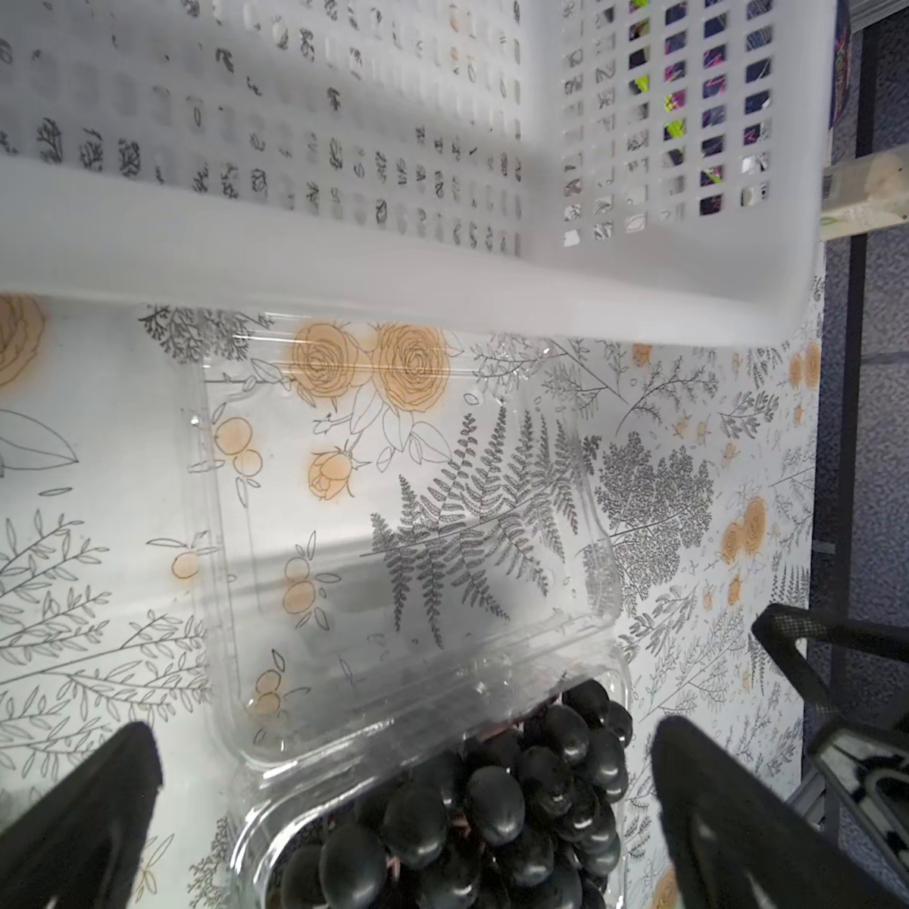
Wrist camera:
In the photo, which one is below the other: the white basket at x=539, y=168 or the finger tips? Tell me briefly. In the photo, the finger tips are below the white basket at x=539, y=168.
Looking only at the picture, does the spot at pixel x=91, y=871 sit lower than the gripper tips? Yes.
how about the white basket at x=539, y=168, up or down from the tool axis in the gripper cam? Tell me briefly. Looks like up.
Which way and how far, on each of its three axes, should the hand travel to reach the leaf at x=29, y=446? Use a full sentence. I'd say 102 mm to the left, 26 mm up and 64 mm forward.
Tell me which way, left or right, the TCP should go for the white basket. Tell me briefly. right
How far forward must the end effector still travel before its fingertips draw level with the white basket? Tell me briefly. Estimated 206 mm.
